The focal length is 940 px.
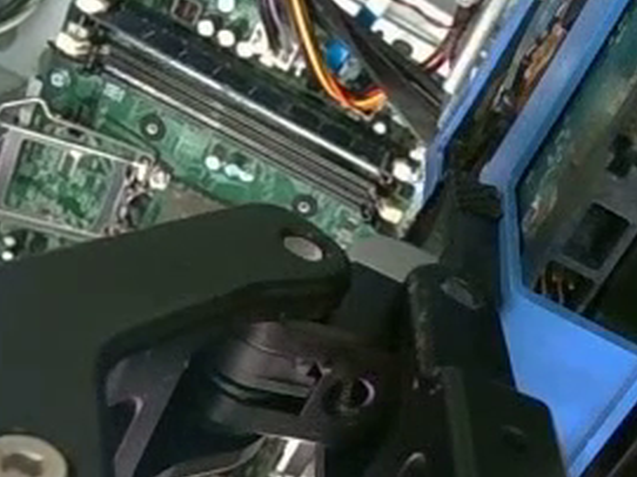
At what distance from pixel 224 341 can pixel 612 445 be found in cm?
6.0

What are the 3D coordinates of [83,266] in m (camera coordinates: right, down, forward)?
(-0.021, 0.003, 0.092)

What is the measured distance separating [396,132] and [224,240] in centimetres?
32.0

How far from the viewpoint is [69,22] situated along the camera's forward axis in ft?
1.361

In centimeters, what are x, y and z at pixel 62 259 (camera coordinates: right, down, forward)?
(-2.3, 0.2, 9.2)

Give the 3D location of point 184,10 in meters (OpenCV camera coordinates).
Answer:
(-0.053, -0.093, 0.410)

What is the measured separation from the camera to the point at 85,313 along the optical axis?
0.283 ft

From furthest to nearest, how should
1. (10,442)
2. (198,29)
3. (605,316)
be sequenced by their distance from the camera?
(198,29), (605,316), (10,442)

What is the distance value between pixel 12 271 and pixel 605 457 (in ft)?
0.271

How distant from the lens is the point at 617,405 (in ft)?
0.401

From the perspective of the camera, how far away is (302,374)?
10.5 cm

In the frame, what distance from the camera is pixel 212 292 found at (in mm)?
96

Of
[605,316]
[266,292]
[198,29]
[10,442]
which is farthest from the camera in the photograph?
[198,29]

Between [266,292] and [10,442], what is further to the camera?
[266,292]

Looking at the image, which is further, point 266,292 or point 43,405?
point 266,292

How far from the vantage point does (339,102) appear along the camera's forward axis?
388 mm

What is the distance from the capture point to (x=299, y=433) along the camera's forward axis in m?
0.107

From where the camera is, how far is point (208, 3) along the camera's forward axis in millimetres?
412

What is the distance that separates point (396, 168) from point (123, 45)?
124 millimetres

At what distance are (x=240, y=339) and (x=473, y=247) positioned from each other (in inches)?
1.61

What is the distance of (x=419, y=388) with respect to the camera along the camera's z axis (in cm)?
9.5

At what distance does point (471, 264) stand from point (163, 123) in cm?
33.2
